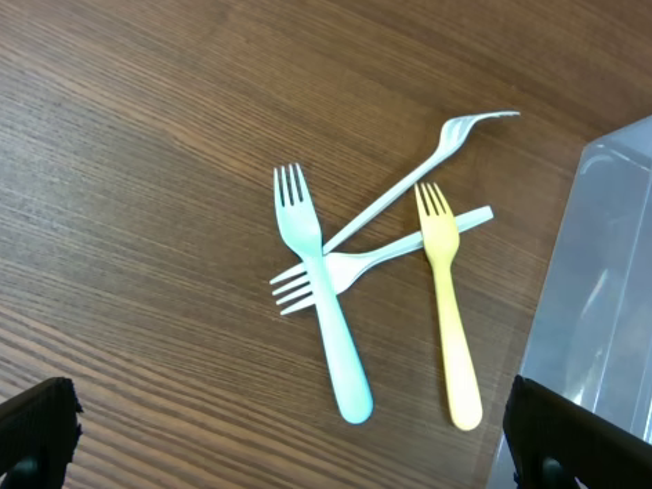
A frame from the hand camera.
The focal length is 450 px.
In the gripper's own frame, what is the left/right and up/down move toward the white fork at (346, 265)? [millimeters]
32 to the right, 61 down
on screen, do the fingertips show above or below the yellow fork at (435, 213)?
below
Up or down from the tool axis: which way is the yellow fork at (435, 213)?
down
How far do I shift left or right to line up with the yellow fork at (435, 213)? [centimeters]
9.3 to the right
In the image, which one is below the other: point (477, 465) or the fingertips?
point (477, 465)
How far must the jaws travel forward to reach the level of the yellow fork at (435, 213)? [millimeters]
200
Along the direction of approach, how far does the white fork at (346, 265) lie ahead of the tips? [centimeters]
16.8
